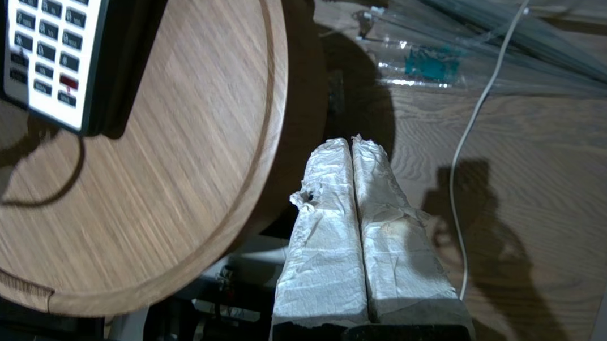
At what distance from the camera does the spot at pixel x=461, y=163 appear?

roughly 31.3 inches

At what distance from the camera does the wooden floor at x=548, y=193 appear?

roughly 29.8 inches

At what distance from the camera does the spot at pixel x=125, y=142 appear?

roughly 11.8 inches

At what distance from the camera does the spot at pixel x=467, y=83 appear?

roughly 28.0 inches

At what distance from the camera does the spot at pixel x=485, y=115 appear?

roughly 30.4 inches

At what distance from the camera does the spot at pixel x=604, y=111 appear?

roughly 28.2 inches

